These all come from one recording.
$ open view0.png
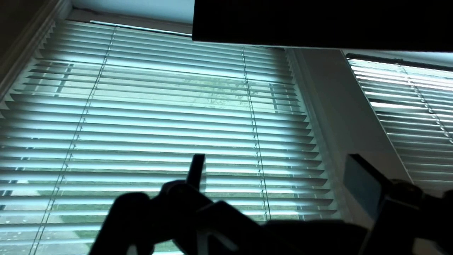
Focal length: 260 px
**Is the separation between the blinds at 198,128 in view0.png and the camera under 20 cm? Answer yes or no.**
No.

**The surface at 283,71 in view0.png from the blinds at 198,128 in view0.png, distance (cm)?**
30.3 cm.

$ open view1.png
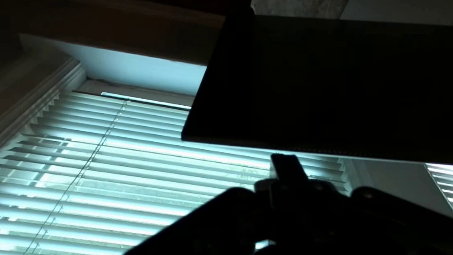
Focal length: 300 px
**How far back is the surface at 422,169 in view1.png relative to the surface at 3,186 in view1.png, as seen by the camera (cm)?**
13.0 cm.

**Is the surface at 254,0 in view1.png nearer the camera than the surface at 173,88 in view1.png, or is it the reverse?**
The surface at 254,0 in view1.png.

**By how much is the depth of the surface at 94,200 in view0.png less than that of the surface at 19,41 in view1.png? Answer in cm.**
35.3 cm.

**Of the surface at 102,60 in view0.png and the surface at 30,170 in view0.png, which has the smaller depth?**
The surface at 30,170 in view0.png.

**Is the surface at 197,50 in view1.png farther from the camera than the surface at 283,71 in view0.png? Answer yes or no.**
Yes.

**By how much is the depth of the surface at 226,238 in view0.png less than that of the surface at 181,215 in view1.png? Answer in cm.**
35.5 cm.

